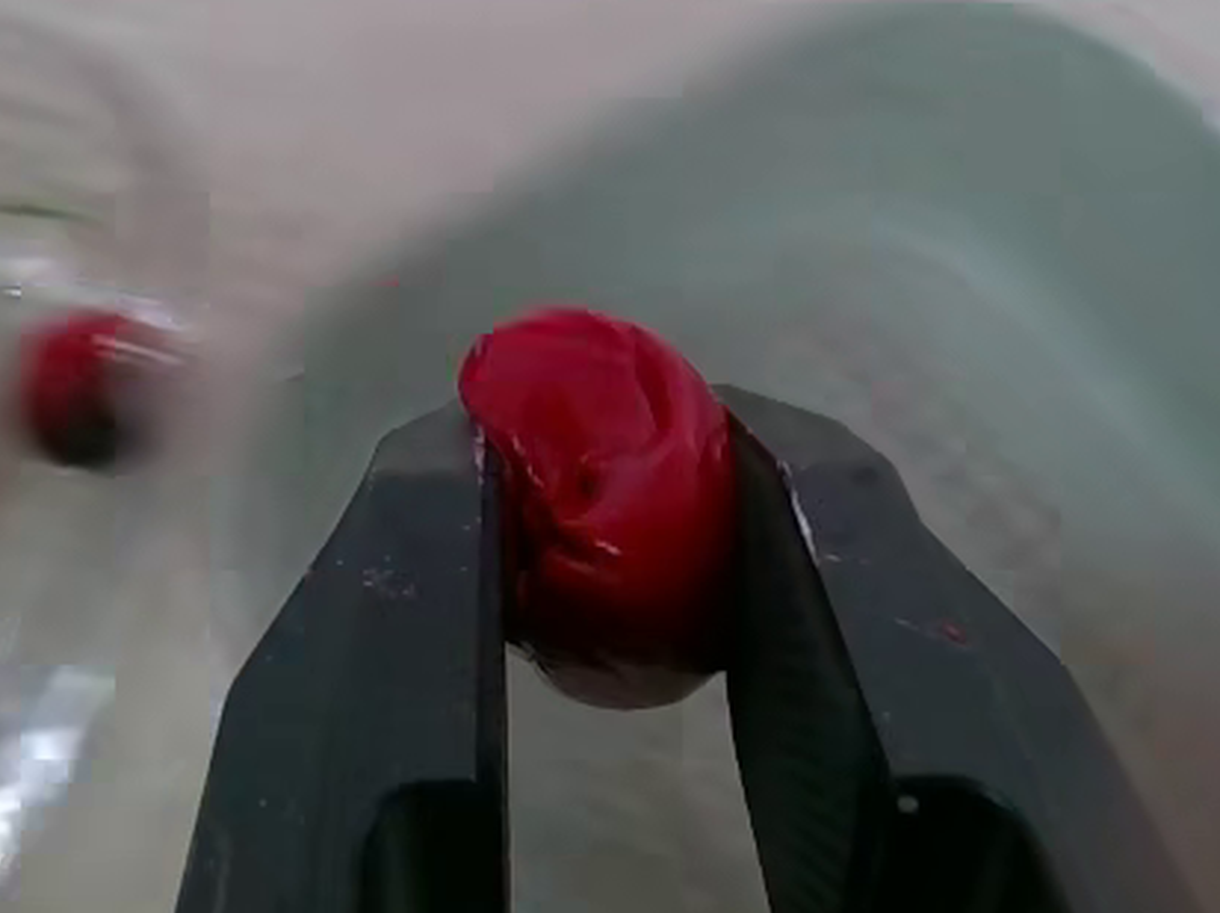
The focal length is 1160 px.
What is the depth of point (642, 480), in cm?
7.9
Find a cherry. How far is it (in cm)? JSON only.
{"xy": [598, 494], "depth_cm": 7.9}
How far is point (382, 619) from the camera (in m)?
0.07
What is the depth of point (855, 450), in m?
0.08
